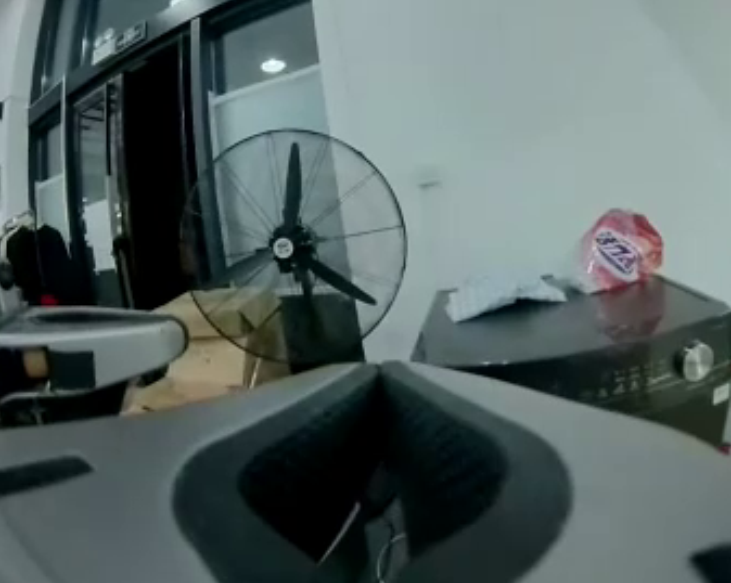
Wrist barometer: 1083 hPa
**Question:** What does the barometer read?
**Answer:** 1083 hPa

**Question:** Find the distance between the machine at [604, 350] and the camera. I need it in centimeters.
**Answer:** 47.1

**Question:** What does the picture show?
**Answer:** A wide-angle indoor view shows a black fan in front of a dark-framed doorway, with cardboard behind it and a dark appliance against a pale wall holding a red package and a whitish packet.

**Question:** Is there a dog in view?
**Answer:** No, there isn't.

